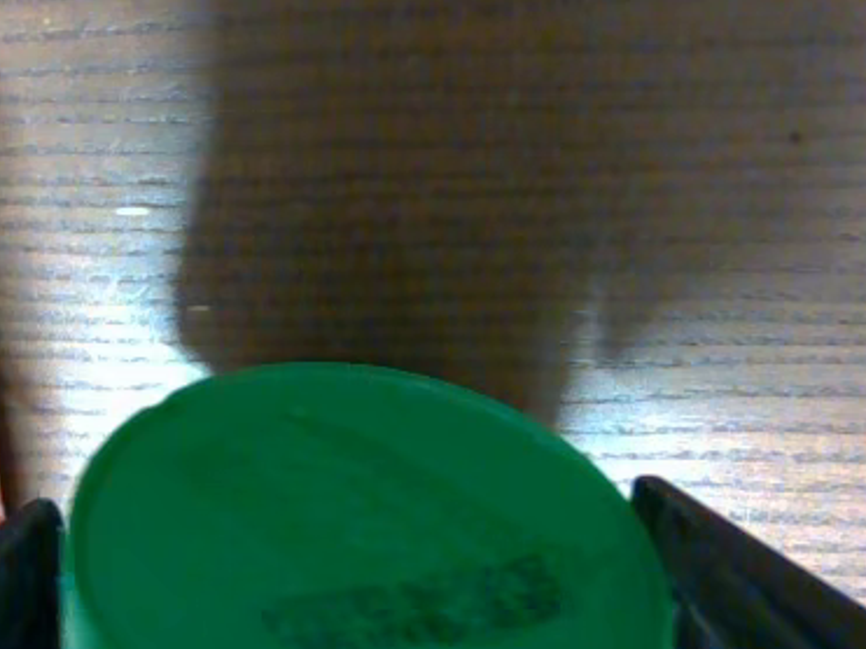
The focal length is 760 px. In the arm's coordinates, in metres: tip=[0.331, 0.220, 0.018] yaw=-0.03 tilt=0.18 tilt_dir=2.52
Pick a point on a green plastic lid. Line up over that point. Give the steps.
Green plastic lid: pixel (348, 540)
Where the gripper would land: (356, 438)
Offset right in the image ≈ 0.005 m
Offset up in the image ≈ 0.016 m (as if seen from straight overhead; perspective puts the point's pixel below the landing spot)
Image right, in the arm's axes = (cos(yaw), sin(yaw)) = (cos(-0.03), sin(-0.03)) = (1.000, -0.030)
Image up, in the arm's axes = (-sin(yaw), cos(yaw)) = (0.030, 1.000)
Move = offset right · image right + offset up · image up = 0.005 · (1.000, -0.030) + 0.016 · (0.030, 1.000) = (0.005, 0.016) m
Goal = tip + move = (0.331, 0.220) + (0.005, 0.016) = (0.336, 0.236) m
Distance to move = √(0.005² + 0.016²) = 0.017 m
Lined up before moving (within 0.02 m)? 0.017 < 0.02, so yes
